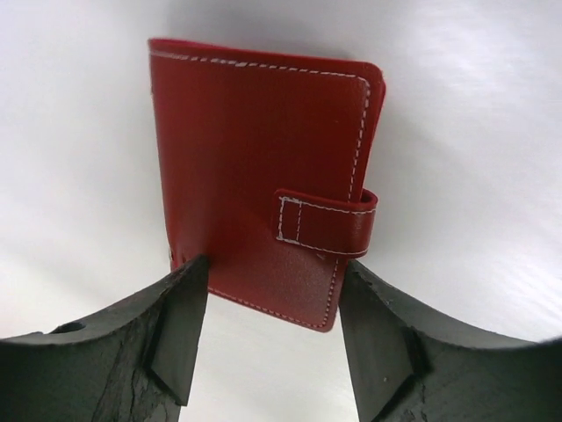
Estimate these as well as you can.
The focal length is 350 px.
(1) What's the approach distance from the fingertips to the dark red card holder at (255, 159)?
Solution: Approximately 0.9 cm.
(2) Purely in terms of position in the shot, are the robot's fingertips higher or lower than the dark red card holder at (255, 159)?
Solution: Lower.
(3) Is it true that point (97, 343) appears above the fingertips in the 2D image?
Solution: No.
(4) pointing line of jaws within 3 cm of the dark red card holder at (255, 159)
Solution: no
